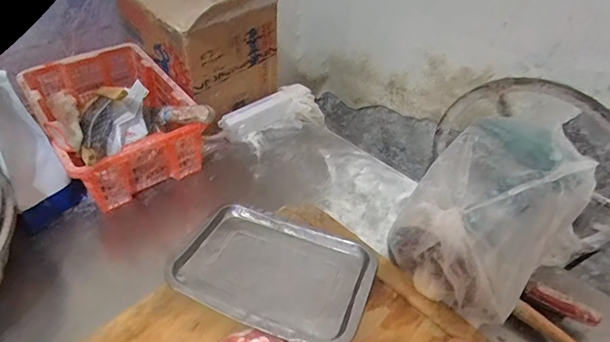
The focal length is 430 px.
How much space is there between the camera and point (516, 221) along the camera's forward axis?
566 mm

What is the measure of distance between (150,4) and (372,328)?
2.352ft

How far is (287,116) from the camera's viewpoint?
963mm

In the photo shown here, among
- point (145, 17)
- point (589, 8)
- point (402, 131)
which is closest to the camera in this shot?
point (589, 8)

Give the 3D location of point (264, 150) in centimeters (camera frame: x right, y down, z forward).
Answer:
(-8.5, -4.2, 88.8)

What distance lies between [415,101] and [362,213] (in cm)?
42.3

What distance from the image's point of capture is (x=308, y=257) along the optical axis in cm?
62.3

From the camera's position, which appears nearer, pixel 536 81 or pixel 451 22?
pixel 536 81

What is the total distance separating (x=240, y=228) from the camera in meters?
0.65

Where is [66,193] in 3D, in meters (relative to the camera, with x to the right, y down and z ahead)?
(-0.422, 0.039, 0.741)

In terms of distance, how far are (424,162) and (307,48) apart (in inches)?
20.01

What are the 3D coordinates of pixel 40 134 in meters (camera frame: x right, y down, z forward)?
(-0.437, -0.061, 0.691)

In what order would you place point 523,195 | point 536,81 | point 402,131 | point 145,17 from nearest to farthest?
point 523,195 < point 536,81 < point 145,17 < point 402,131

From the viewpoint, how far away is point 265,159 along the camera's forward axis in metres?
0.88

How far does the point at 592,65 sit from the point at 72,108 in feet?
3.27

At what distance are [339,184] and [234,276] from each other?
13.23 inches

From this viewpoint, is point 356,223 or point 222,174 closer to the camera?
point 356,223

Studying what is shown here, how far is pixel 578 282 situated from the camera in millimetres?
694

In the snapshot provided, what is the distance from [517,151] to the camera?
609 mm

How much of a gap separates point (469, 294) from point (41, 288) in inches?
26.66

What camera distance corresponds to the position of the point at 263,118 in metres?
0.95

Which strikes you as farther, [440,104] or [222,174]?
[440,104]

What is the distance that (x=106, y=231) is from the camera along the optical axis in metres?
0.80
